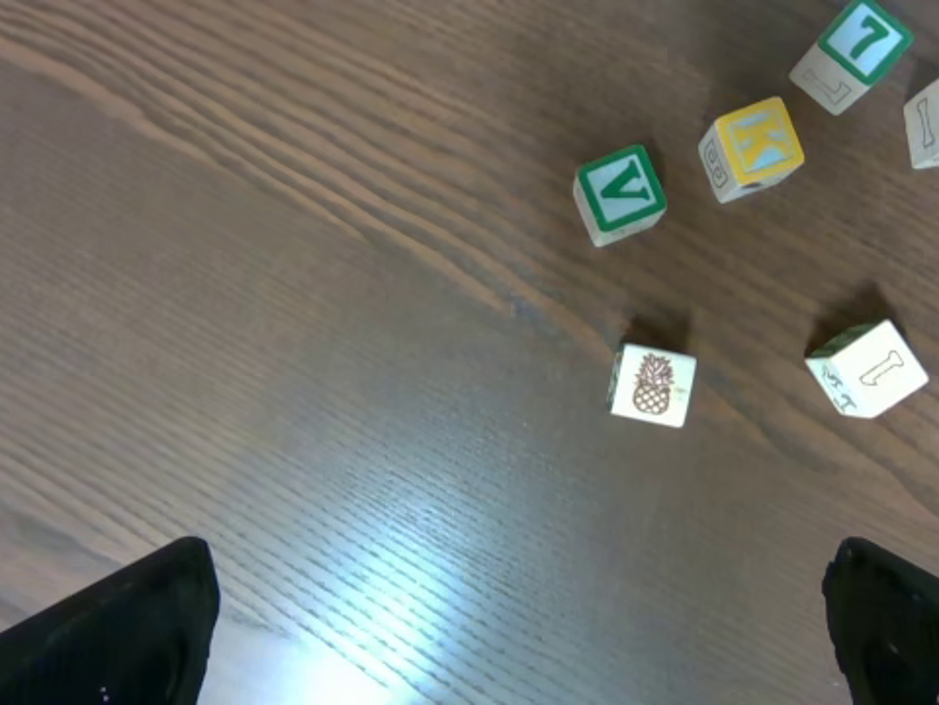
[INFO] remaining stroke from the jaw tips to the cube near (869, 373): 158 mm.
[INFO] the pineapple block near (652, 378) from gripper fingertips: 177 mm.
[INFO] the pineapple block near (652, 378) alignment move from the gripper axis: 57 mm right; 52 mm down.
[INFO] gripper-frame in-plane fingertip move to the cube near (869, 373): 145 mm right; 48 mm down.
